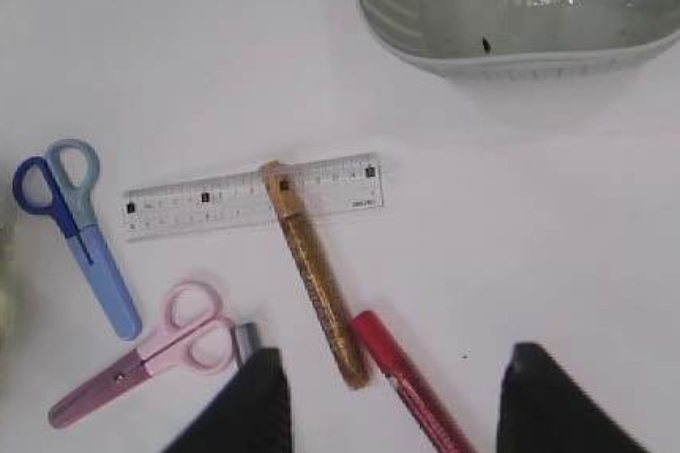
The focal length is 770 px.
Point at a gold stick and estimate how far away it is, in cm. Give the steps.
Location: (308, 254)
Edge pixels: (271, 162), (362, 386)
Size in the image = √((362 − 271)² + (386 − 162)²) = 242 px
Actual size ≈ 12.8 cm
Distance from the camera = focal length × actual size / size in the image = 770 × 12.8 / 242 = 40.7 cm
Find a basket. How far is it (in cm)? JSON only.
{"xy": [428, 10], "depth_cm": 40.7}
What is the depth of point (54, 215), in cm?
45.7
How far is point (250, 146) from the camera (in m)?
0.435
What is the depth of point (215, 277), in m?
0.436
